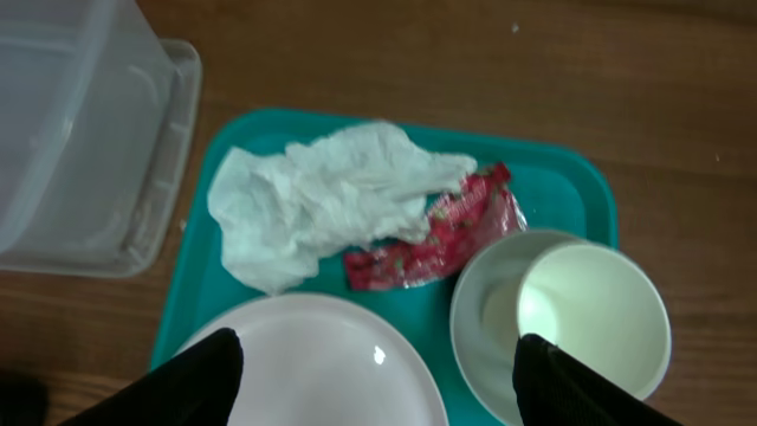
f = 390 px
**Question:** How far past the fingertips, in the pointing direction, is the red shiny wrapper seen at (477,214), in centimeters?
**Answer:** 16.3 centimeters

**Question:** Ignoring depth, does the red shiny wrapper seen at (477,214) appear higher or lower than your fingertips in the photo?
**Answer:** higher

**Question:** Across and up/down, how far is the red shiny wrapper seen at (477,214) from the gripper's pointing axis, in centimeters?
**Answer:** right: 6.6 centimeters, then down: 4.3 centimeters

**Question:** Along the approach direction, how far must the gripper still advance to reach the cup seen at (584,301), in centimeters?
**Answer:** 8.1 centimeters

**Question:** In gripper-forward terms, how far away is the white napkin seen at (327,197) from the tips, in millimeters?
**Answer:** 158 millimeters

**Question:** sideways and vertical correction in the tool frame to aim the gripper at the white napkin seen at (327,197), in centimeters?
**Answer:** left: 3.4 centimeters, then down: 2.7 centimeters

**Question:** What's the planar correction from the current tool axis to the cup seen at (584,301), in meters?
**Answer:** right: 0.103 meters, then down: 0.050 meters

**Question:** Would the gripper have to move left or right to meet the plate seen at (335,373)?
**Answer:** left

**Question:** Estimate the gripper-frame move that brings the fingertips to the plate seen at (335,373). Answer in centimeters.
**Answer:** left: 2.9 centimeters, then down: 13.3 centimeters, then forward: 11.0 centimeters

